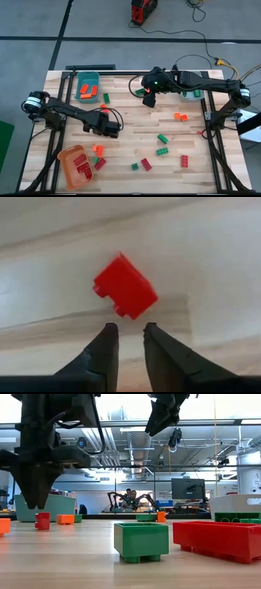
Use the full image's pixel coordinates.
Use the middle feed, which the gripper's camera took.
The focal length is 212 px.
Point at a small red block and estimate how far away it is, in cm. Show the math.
Position in the image: (125, 294)
Edges: (104, 268), (145, 310)
Apparent size = sqrt((145 - 104)^2 + (310 - 268)^2) = 59 px
Real size ≈ 3.4 cm
Distance = focal length * real size / apparent size = 212 * 3.4 / 59 = 12.2 cm
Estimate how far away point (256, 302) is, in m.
0.145
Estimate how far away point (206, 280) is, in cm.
14.1
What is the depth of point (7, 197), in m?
0.128
